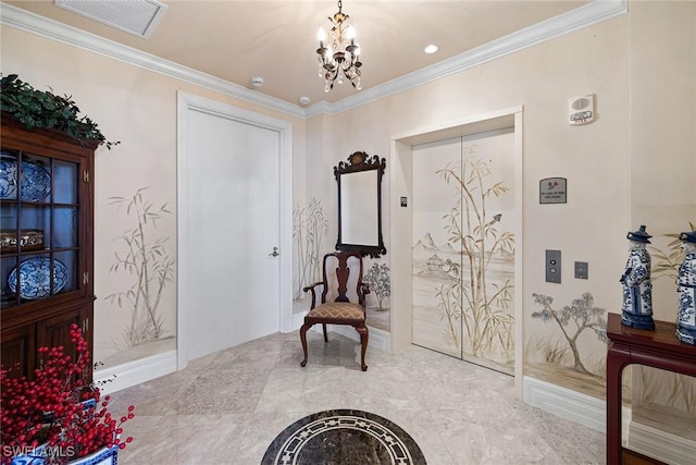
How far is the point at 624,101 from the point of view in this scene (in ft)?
6.04

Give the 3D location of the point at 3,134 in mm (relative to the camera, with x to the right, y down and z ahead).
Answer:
(-1804, -513, 1579)

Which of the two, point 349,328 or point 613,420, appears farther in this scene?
point 349,328

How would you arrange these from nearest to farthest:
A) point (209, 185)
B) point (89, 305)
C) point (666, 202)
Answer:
point (666, 202), point (89, 305), point (209, 185)

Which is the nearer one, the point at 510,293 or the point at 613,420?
the point at 613,420

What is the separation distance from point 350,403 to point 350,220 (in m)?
1.83

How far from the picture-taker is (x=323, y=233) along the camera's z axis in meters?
3.65

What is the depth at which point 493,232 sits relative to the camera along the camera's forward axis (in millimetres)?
2639

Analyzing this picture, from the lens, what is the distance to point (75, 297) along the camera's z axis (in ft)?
6.48

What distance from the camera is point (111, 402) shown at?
2217 mm

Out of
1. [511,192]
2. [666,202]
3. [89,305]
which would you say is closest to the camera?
[666,202]

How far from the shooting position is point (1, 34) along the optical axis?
76.6 inches

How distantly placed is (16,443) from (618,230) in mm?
3055

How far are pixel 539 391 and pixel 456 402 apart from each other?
0.59 meters

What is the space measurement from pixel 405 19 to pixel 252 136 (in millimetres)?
1960

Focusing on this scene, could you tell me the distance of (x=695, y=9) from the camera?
5.28ft

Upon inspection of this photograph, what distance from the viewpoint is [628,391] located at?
184cm

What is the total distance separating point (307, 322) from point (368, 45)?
2.39 metres

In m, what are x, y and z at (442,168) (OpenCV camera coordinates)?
(0.91, -0.62, 2.92)

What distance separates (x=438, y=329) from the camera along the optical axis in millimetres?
3004

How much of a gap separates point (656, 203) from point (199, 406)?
316cm

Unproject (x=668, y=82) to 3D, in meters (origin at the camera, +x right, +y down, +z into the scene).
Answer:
(1.77, -0.83, 1.67)
